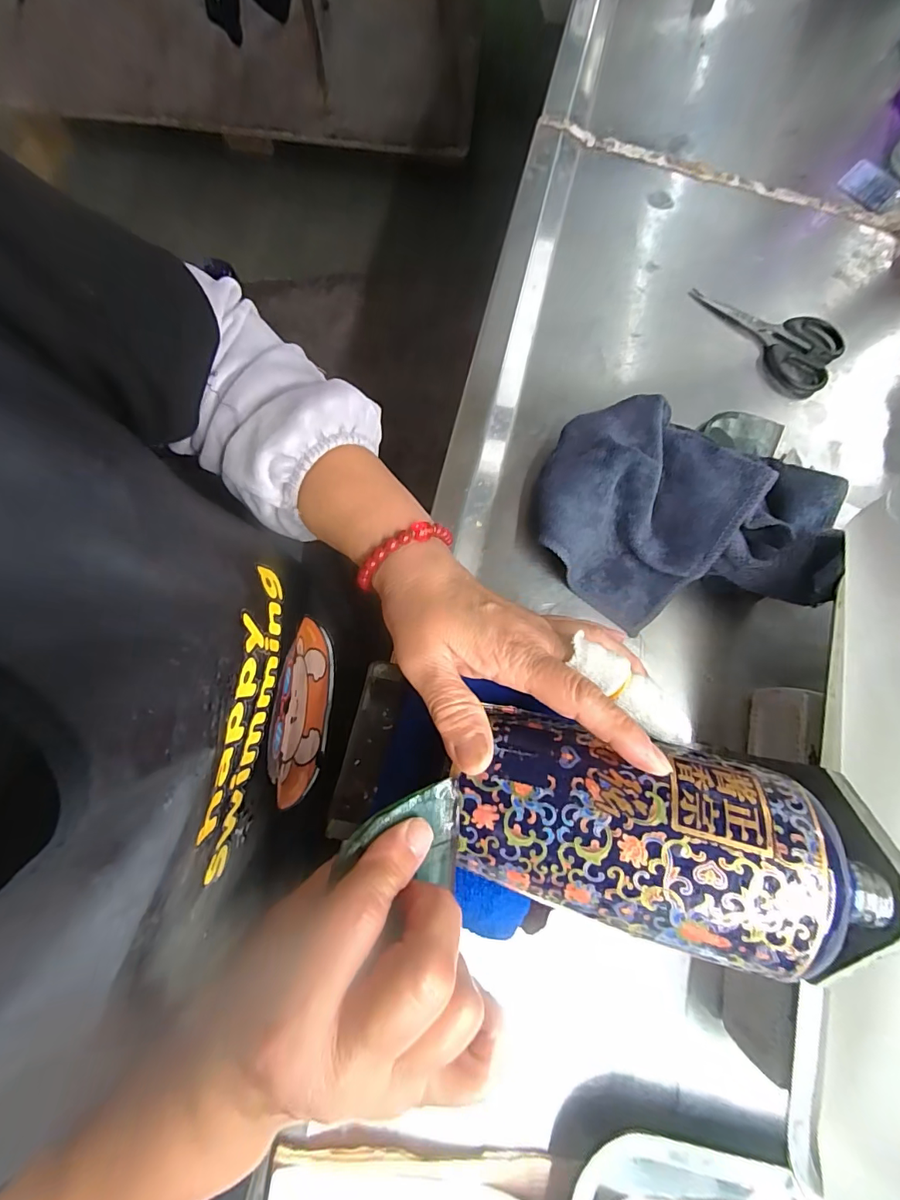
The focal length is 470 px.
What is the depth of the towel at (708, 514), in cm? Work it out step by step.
Endpoints: (530, 504), (844, 502)
Real span ≈ 22.2 cm
Span in pixels = √((844 - 530)² + (504 - 502)²) = 314 px
Distance = focal length · real span / span in pixels = 470 · 22.2 / 314 = 33.2 cm
